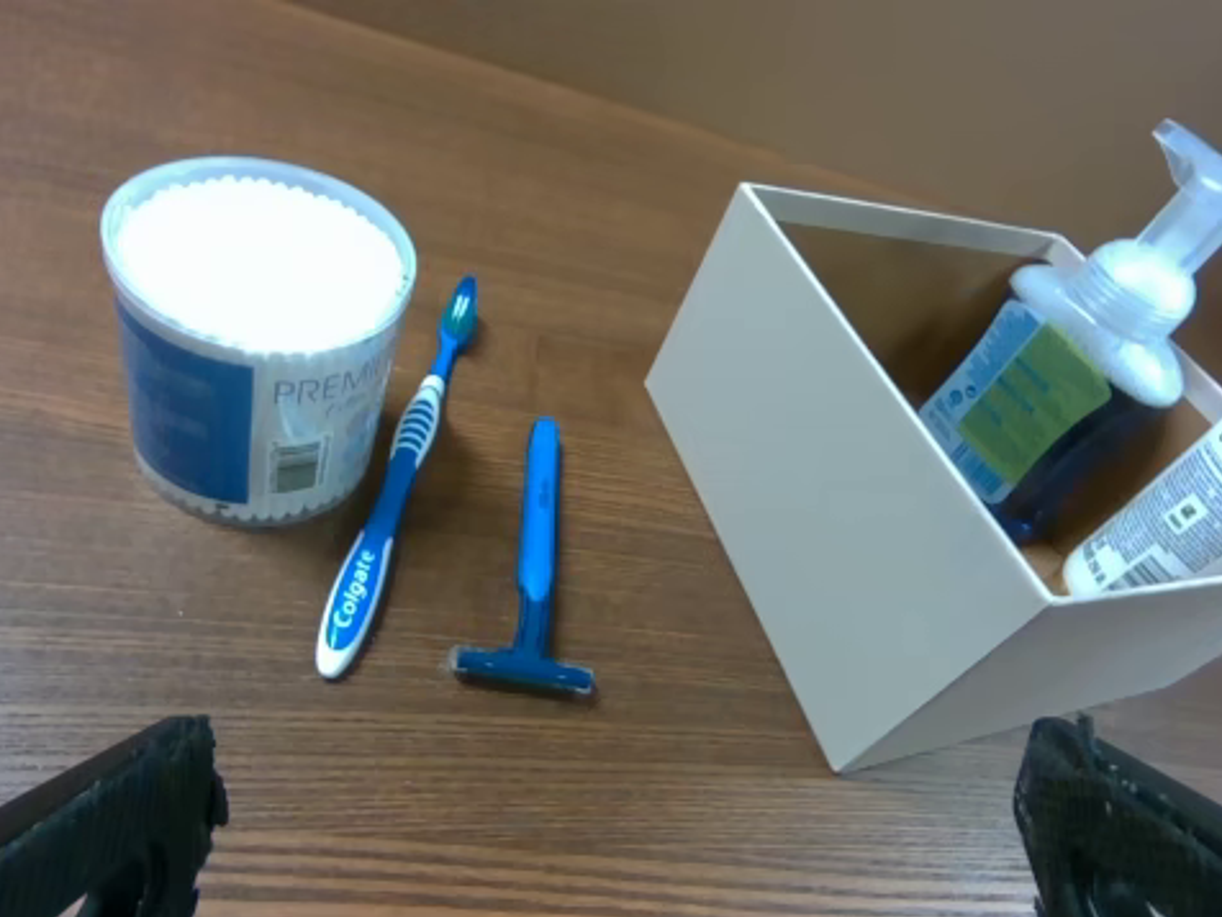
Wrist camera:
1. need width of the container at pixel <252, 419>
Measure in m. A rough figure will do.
Maybe 0.07 m.
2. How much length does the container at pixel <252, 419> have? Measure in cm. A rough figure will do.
Probably 11 cm.
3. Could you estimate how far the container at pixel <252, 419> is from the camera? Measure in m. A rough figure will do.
Around 0.22 m.
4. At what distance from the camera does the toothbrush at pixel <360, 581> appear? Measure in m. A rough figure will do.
It's about 0.25 m away.
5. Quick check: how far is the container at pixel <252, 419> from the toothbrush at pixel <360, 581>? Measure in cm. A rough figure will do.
About 6 cm, straight-line.
